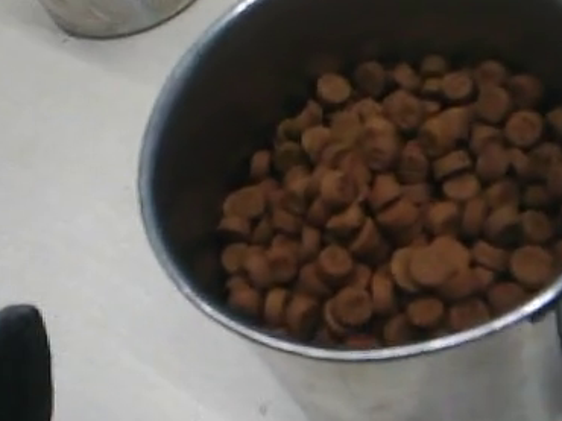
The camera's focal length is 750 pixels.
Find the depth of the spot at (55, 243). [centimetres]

24 cm.

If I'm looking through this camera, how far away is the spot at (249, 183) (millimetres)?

161 mm.

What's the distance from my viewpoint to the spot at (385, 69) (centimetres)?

16 cm.

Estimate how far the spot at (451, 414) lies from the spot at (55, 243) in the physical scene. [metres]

0.15 m.

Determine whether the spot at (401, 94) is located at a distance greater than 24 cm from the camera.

No.

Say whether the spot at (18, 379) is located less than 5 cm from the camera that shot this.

No.

